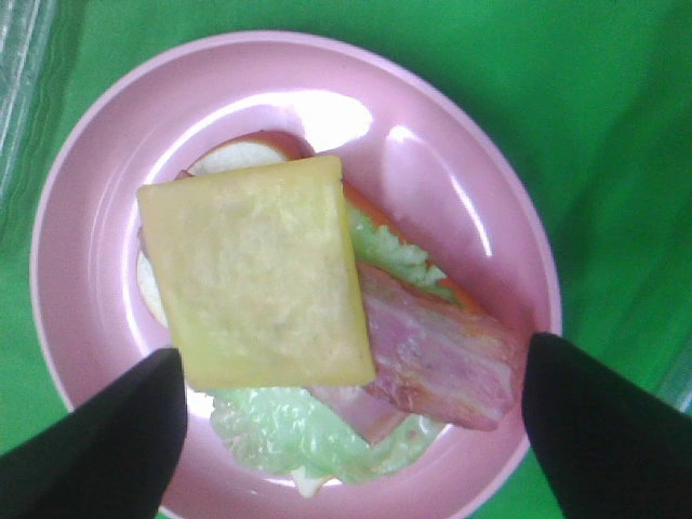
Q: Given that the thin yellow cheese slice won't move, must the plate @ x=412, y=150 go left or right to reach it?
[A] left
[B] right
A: [A] left
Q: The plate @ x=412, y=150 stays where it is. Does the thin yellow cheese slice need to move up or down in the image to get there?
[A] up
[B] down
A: [A] up
